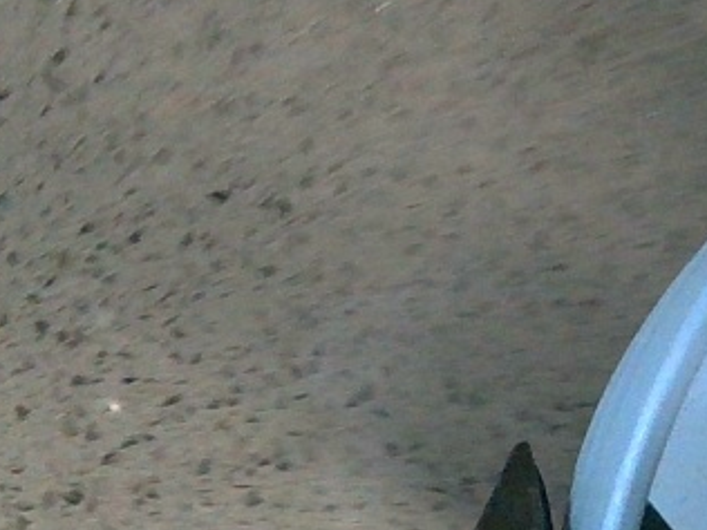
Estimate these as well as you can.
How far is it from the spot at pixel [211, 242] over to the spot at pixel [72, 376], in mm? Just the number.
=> 32
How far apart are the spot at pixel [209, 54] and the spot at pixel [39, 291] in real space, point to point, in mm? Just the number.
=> 51
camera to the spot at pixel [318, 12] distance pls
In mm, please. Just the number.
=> 173
